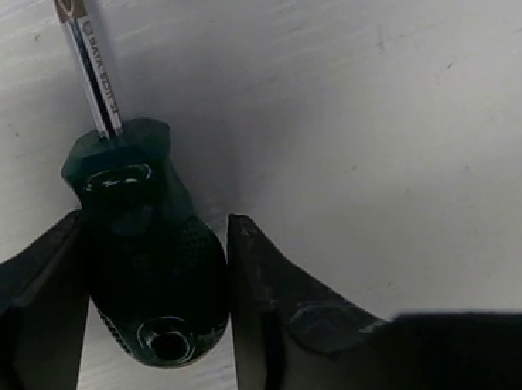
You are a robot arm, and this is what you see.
What lateral correction lines the TCP up with the screwdriver at (x=142, y=243), in mm? Tell me briefly.
Roughly 3 mm left.
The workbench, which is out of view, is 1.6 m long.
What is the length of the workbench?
The workbench is 1.6 m long.
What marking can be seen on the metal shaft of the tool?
There is dark printed lettering running along the shaft.
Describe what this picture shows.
A screwdriver with a stubby dark green handle and a metal shaft sits between two black gripper fingers above a pale grey, lightly scuffed surface.
